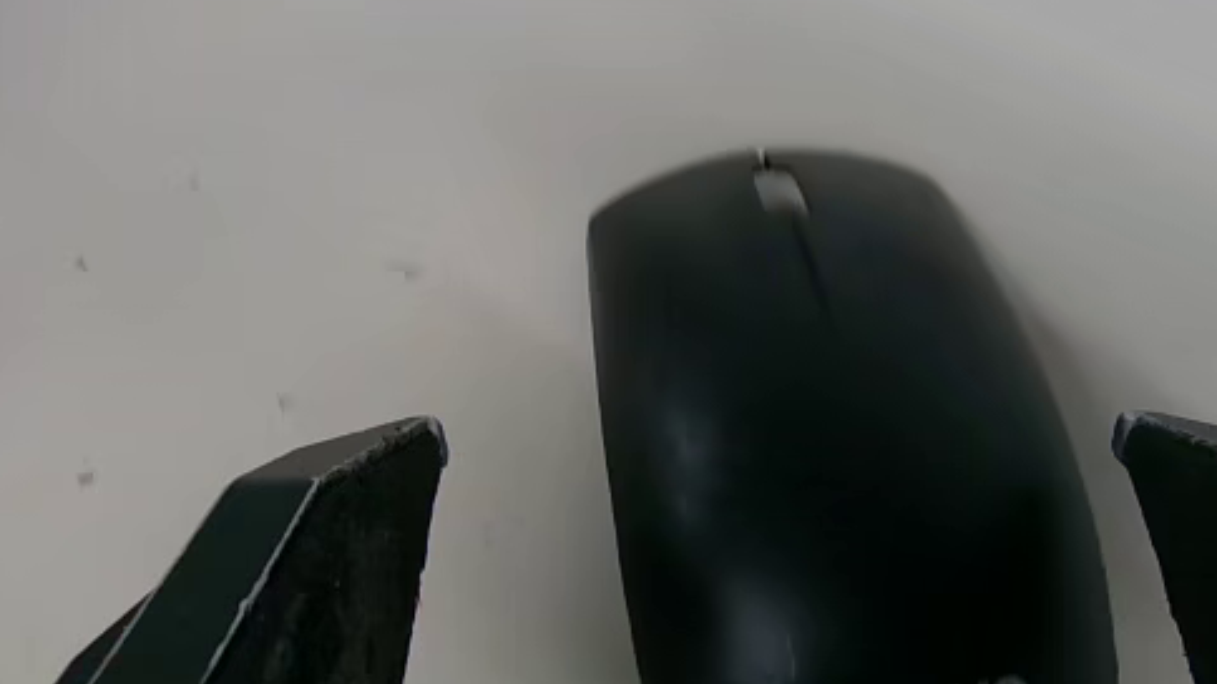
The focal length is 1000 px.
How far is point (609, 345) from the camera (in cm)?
13.2
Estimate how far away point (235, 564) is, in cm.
6.3
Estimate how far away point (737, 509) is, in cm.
10.9
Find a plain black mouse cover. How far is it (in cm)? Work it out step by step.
Position in the image: (863, 569)
Edge pixels: (630, 606), (1092, 533)
Span in the image = √((1092 - 630)² + (606 - 533)²) = 468 px
Physical span ≈ 5.2 cm
Depth = focal length × physical span / span in the image = 1000 × 5.2 / 468 = 11.1 cm
